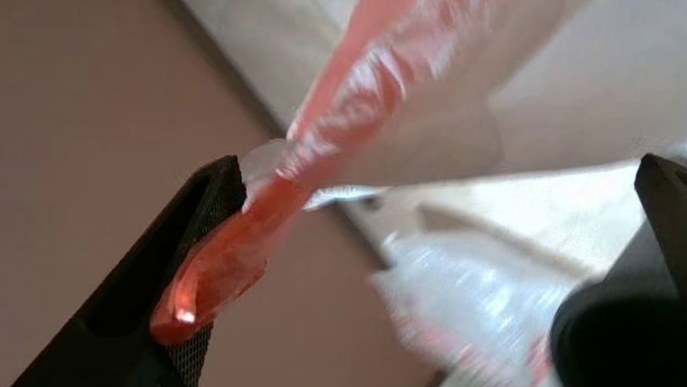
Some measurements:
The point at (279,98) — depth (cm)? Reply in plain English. Roughly 100.6cm.
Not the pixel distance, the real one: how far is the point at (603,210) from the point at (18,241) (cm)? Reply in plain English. 79.8cm
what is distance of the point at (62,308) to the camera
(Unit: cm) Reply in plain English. 78.0cm or so.
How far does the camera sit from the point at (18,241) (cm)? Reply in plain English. Roughly 77.9cm from the viewpoint.
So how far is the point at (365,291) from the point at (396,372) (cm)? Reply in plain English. About 16.4cm, straight-line.
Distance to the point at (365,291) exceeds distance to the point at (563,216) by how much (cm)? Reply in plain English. 34.6cm, approximately.
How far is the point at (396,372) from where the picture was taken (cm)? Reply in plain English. 97.5cm.
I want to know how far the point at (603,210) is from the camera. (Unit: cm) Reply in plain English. Approximately 61.0cm.
